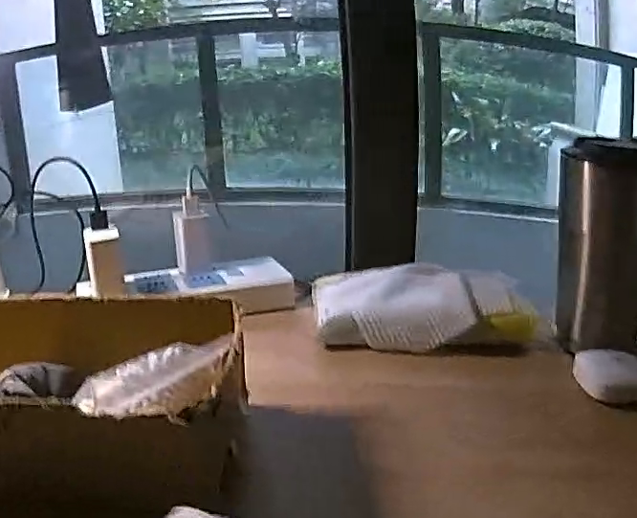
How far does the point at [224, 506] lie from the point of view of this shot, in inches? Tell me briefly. The point at [224, 506] is at a depth of 10.6 inches.
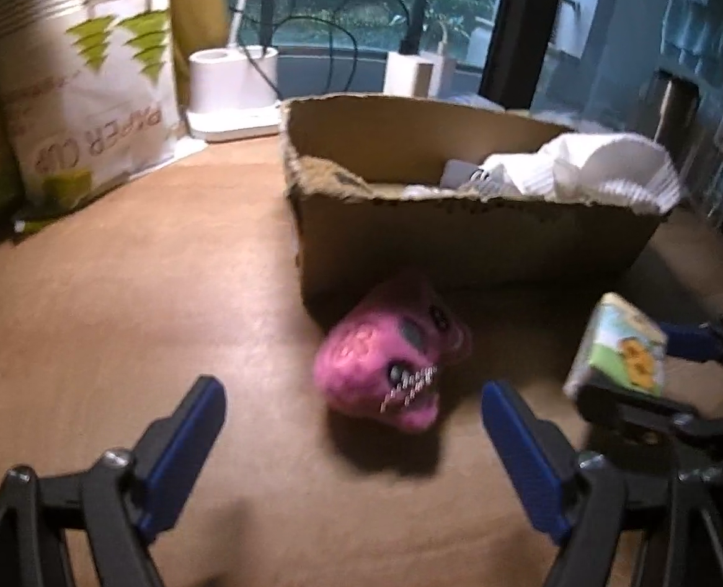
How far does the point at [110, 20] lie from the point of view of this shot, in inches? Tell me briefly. The point at [110, 20] is at a depth of 6.2 inches.
